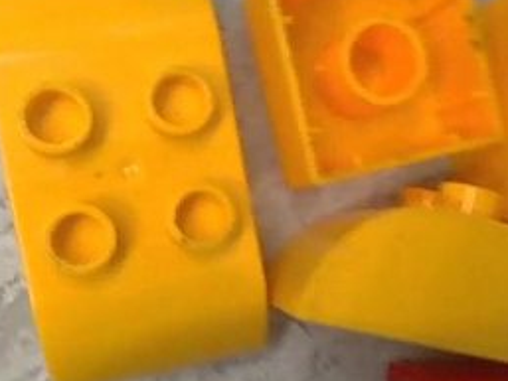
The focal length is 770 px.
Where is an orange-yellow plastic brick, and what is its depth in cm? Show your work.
Pixel: (119, 172)
Opposite edges: (8, 191), (240, 147)
Apparent size = sqrt((240 - 8)^2 + (191 - 147)^2) = 236 px
True size: about 3.1 cm
Distance from the camera = focal length * true size / apparent size = 770 * 3.1 / 236 = 10.1 cm
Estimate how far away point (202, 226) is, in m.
0.108
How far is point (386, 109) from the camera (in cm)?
11.7
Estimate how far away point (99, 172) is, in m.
0.104
